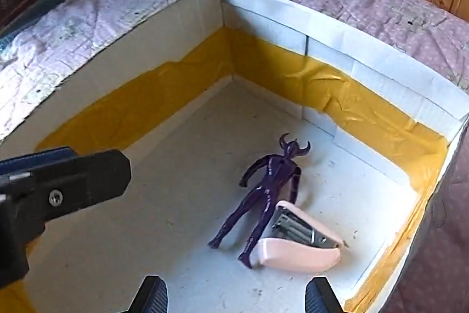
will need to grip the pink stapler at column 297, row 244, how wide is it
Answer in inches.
About 2.1 in.
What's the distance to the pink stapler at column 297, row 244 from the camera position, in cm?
That's 23.3 cm.
